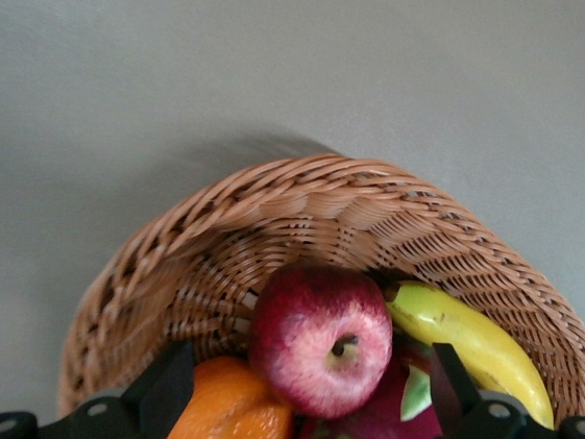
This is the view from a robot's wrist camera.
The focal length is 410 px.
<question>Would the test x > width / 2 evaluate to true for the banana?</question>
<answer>Yes.</answer>
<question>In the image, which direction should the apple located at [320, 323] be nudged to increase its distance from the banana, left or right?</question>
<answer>Left.</answer>
